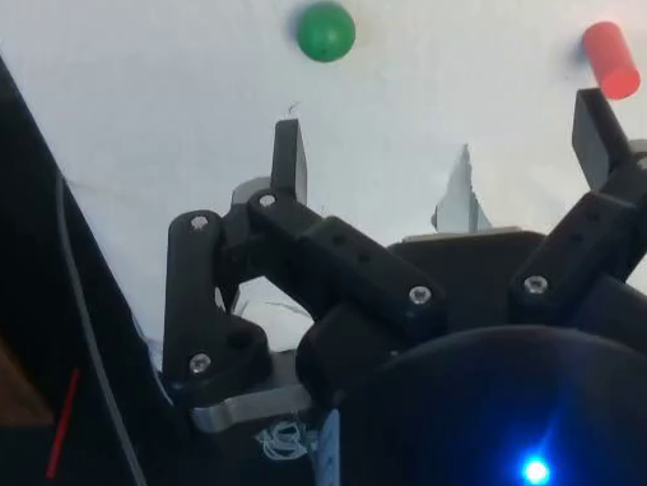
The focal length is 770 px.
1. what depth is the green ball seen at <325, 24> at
55.8 centimeters
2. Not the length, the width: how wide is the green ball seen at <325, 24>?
4.1 centimeters
